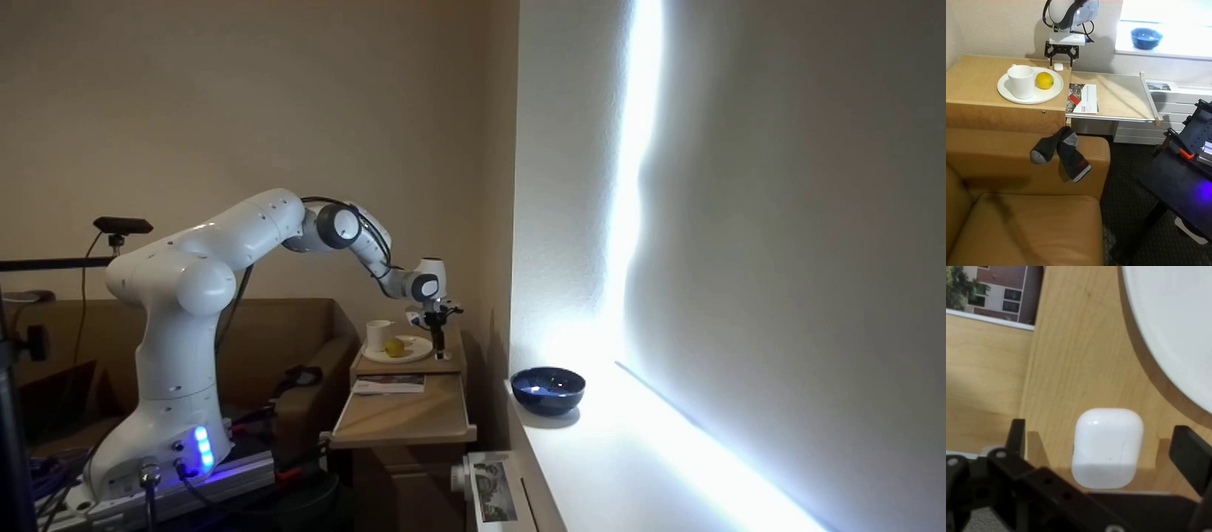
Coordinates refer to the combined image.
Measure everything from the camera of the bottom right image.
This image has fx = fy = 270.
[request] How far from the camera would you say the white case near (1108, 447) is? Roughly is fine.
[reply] 173 millimetres
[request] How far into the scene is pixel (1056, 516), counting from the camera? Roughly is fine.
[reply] 79 millimetres
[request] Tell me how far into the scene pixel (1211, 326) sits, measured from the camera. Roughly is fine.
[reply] 162 millimetres
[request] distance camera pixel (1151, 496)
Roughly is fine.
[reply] 99 millimetres
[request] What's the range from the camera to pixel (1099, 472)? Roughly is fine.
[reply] 181 millimetres
